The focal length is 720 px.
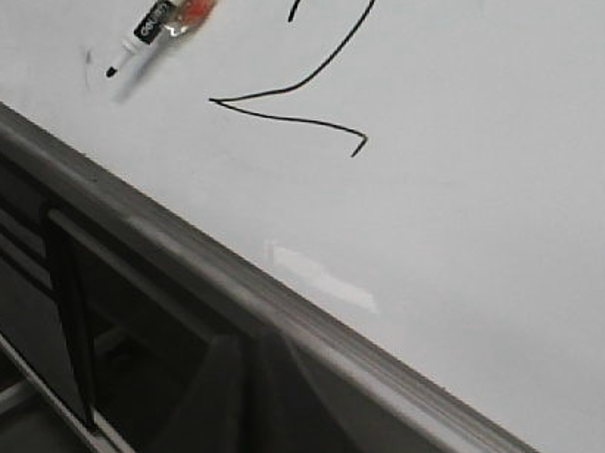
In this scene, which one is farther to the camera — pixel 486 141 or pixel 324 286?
pixel 324 286

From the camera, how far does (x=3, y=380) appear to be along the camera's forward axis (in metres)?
1.302

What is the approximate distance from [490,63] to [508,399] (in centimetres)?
13.6

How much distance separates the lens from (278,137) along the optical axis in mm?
361

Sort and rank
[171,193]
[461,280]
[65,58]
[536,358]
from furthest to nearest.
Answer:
[65,58] > [171,193] > [461,280] > [536,358]

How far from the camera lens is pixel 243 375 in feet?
0.316

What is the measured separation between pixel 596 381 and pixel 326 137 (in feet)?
0.514

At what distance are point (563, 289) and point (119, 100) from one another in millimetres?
281

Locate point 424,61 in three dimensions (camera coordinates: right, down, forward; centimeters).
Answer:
(5.5, -7.5, 32.6)

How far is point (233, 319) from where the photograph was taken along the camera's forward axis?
1.163 ft

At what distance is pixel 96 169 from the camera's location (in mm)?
430

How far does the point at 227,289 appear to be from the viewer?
348 mm

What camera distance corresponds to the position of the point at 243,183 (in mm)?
366

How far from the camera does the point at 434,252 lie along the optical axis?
30.2 cm

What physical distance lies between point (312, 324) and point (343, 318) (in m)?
0.014

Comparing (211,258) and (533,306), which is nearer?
(533,306)

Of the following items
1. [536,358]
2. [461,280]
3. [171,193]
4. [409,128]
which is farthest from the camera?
[171,193]

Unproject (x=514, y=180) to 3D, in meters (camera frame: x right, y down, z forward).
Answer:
(0.083, -0.019, 0.291)

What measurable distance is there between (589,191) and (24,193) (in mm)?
481

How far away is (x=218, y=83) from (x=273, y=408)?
1.061 ft

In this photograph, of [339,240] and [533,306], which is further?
[339,240]

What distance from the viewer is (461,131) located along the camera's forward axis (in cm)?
30.8

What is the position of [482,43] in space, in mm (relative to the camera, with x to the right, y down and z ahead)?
(77, -79, 313)
